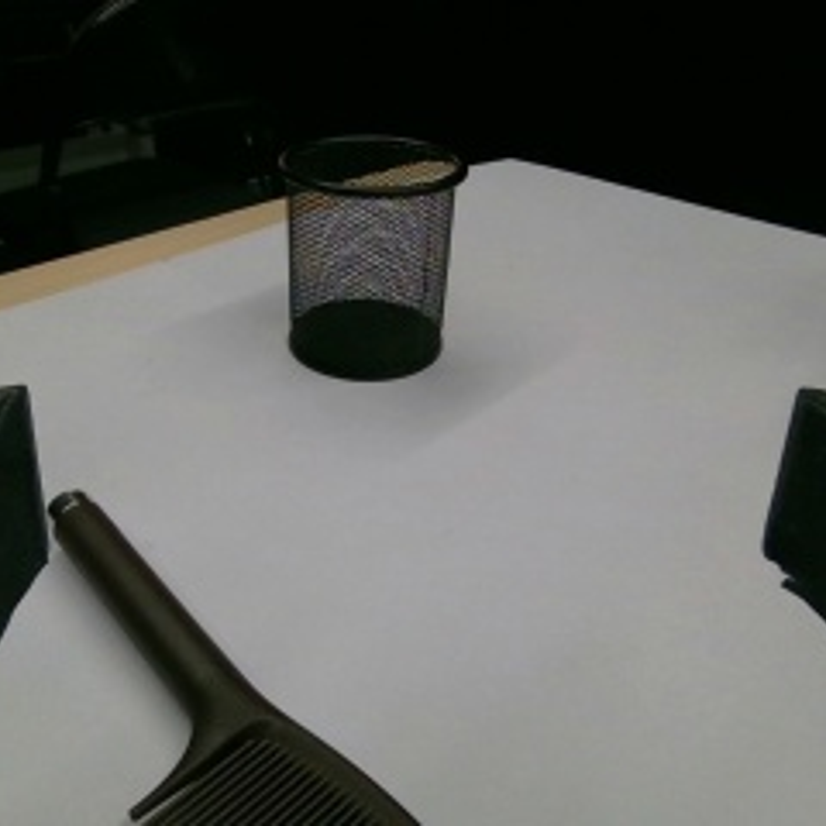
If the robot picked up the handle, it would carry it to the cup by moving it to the right in the frame.
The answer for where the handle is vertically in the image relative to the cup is down.
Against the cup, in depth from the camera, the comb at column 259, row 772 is closer.
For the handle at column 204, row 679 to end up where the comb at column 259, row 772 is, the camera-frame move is 1.8 cm right, 1.7 cm down and 2.1 cm back.
